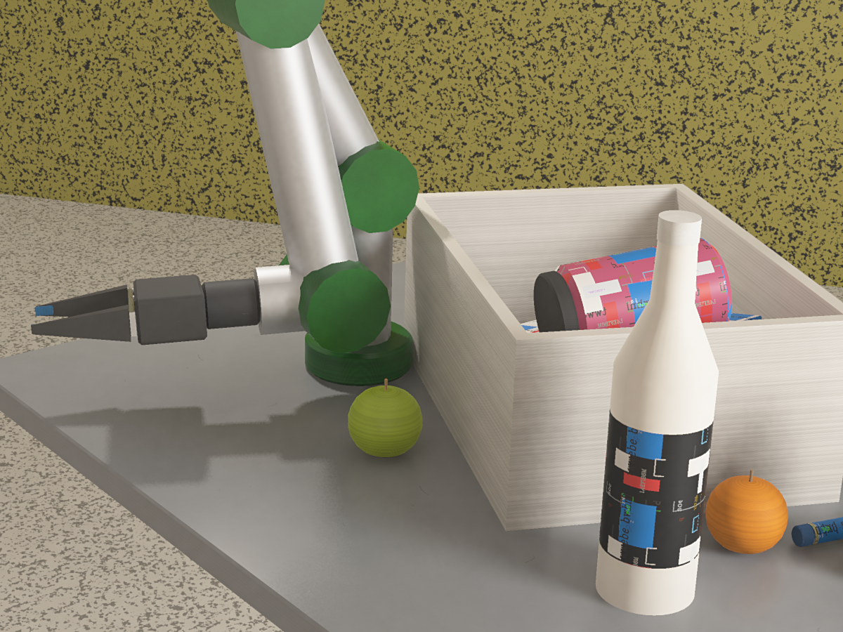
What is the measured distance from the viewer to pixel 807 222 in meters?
3.853

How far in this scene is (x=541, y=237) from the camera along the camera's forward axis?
62.68 inches

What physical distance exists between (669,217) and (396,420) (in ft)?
1.229

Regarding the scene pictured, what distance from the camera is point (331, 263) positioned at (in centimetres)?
141.4

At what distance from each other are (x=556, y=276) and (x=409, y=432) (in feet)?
0.647

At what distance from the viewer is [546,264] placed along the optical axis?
5.264 ft

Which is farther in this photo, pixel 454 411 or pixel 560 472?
pixel 454 411

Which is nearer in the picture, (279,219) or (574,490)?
(574,490)

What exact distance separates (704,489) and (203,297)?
0.503m

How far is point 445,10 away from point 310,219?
260.1 cm

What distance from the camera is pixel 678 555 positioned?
1.126m

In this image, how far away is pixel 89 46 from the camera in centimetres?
419.7

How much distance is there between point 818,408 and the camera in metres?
1.279

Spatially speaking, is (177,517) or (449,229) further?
(449,229)

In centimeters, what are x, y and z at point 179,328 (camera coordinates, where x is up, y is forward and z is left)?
(-1.2, 138.2, 22.0)

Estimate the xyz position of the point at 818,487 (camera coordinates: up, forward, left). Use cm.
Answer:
(-14.8, 130.9, -34.2)

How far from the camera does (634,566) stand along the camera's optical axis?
1129mm
